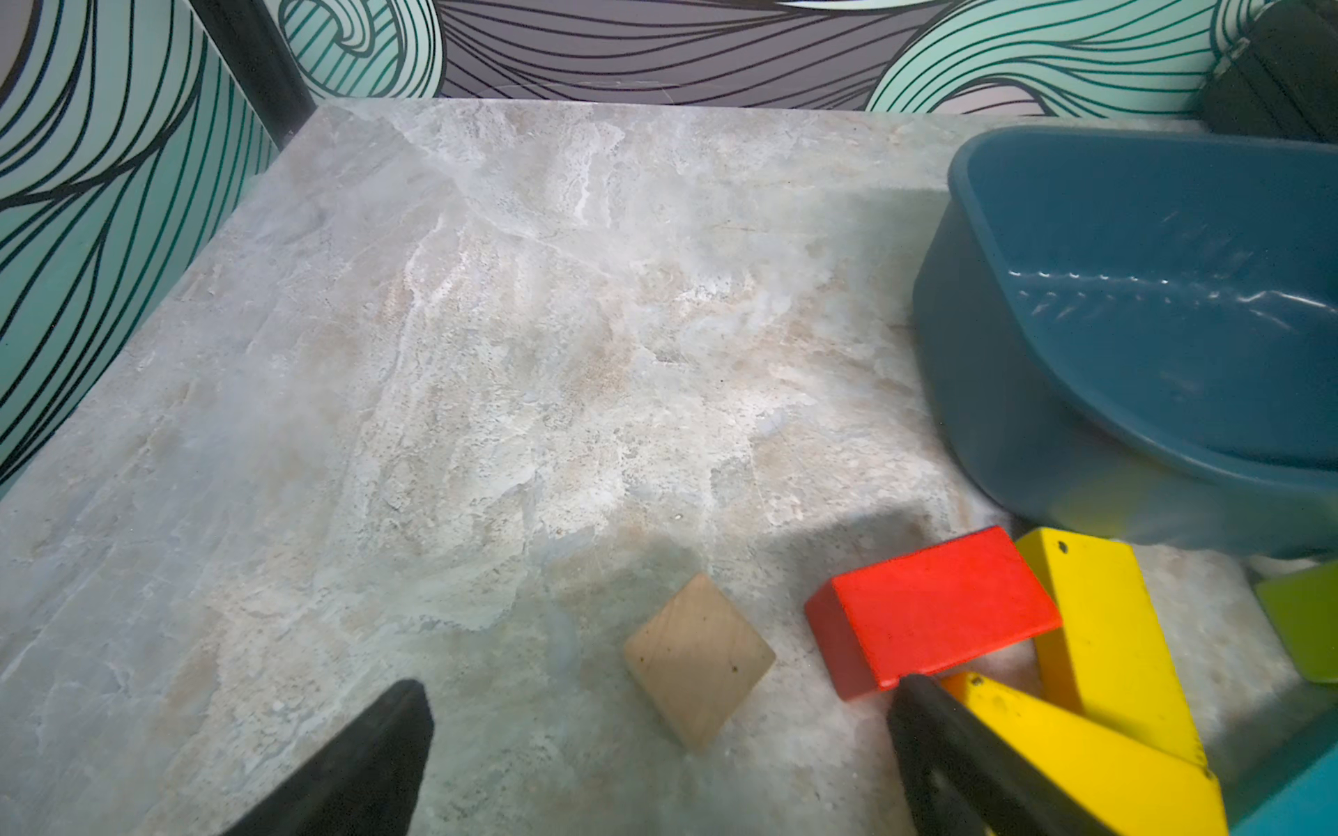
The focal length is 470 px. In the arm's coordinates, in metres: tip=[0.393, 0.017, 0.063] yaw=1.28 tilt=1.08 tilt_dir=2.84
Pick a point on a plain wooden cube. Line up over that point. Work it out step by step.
Plain wooden cube: pixel (699, 659)
Where the gripper would land: (661, 700)
Error right in the image ≈ 0.010 m
Error up in the image ≈ 0.009 m
Image right, in the arm's axes = (cos(yaw), sin(yaw)) = (cos(1.28), sin(1.28)) = (0.287, 0.958)
Image up, in the arm's axes = (-sin(yaw), cos(yaw)) = (-0.958, 0.287)
Move = error right × image right + error up × image up = 0.010 × (0.287, 0.958) + 0.009 × (-0.958, 0.287) = (-0.006, 0.012) m
New position = tip + move = (0.393, 0.017) + (-0.006, 0.012) = (0.387, 0.029) m
Length of the move = √((-0.006)² + 0.012²) = 0.013 m
Already lined up (within 0.02 m)? 0.013 < 0.02, so yes
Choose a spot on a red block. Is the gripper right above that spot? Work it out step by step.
Red block: pixel (934, 607)
Where the gripper would land: (661, 700)
Error right in the image ≈ 0.073 m
Error up in the image ≈ 0.021 m
Image right, in the arm's axes = (cos(yaw), sin(yaw)) = (cos(1.28), sin(1.28)) = (0.287, 0.958)
Image up, in the arm's axes = (-sin(yaw), cos(yaw)) = (-0.958, 0.287)
Move = error right × image right + error up × image up = 0.073 × (0.287, 0.958) + 0.021 × (-0.958, 0.287) = (0.001, 0.076) m
New position = tip + move = (0.393, 0.017) + (0.001, 0.076) = (0.394, 0.093) m
Length of the move = √(0.001² + 0.076²) = 0.076 m
Lined up (within 0.02 m)? 0.076 ≥ 0.02, so no
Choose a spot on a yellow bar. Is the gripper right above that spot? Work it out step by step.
Yellow bar: pixel (1072, 760)
Where the gripper would land: (661, 700)
Error right in the image ≈ 0.095 m
Error up in the image ≈ -0.011 m
Image right, in the arm's axes = (cos(yaw), sin(yaw)) = (cos(1.28), sin(1.28)) = (0.287, 0.958)
Image up, in the arm's axes = (-sin(yaw), cos(yaw)) = (-0.958, 0.287)
Move = error right × image right + error up × image up = 0.095 × (0.287, 0.958) + (-0.011) × (-0.958, 0.287) = (0.038, 0.088) m
New position = tip + move = (0.393, 0.017) + (0.038, 0.088) = (0.431, 0.105) m
Length of the move = √(0.038² + 0.088²) = 0.096 m
Lined up (within 0.02 m)? 0.096 ≥ 0.02, so no
